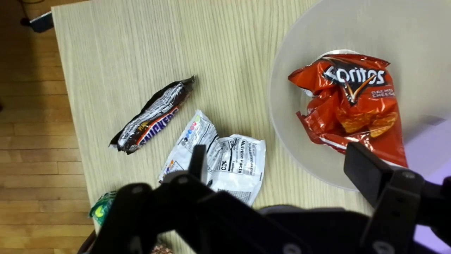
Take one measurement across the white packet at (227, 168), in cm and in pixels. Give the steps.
True span ≈ 12.1 cm
Edges: (176, 144), (261, 184)
Span in the image = √((261 - 176)² + (184 - 144)²) = 94 px
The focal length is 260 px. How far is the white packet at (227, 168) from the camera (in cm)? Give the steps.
Distance from the camera = focal length · true span / span in the image = 260 · 12.1 / 94 = 33.5 cm
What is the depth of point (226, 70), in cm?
33.9
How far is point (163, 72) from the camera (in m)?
0.344
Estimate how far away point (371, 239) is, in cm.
7.4
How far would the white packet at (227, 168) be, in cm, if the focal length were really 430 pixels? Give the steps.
Distance from the camera = focal length · true span / span in the image = 430 · 12.1 / 94 = 55.4 cm
